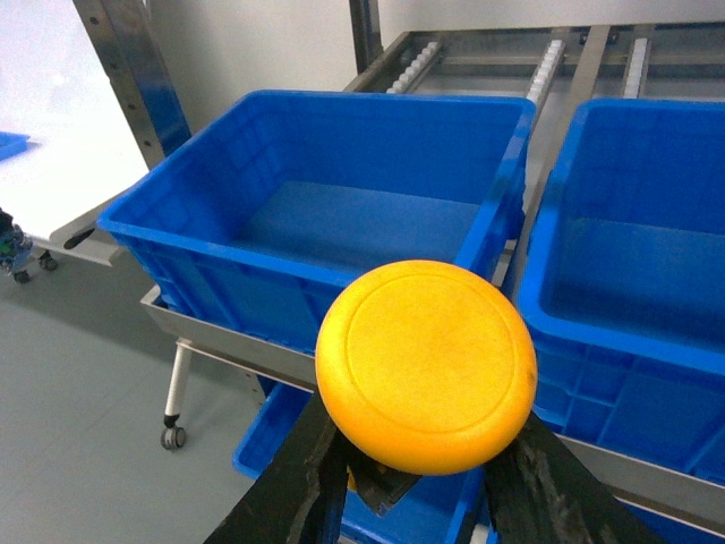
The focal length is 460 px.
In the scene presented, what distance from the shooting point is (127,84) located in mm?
569

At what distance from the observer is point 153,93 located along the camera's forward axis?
1.891 ft

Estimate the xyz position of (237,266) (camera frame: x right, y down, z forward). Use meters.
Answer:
(-0.129, -0.014, 0.443)

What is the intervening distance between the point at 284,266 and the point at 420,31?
3.209 ft

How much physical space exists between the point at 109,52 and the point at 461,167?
46.3 cm

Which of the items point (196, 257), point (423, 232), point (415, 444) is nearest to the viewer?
point (415, 444)

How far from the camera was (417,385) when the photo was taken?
6.9cm

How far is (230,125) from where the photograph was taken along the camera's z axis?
25.26 inches

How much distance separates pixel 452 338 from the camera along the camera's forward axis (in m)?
0.074

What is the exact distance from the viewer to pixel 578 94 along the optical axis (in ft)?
2.235

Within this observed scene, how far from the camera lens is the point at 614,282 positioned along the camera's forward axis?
0.517 metres

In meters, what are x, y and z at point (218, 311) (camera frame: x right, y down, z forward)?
(-0.187, 0.038, 0.559)

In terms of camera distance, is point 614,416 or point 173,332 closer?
point 614,416

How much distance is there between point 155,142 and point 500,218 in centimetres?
47.0

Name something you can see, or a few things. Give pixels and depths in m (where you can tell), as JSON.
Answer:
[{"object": "yellow button", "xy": [426, 364], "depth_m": 0.071}, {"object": "white table", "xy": [56, 170]}, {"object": "blue box", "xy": [284, 254]}]

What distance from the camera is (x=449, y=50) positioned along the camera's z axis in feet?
3.751

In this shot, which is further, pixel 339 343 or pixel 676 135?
pixel 676 135

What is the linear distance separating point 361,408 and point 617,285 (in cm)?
53.0
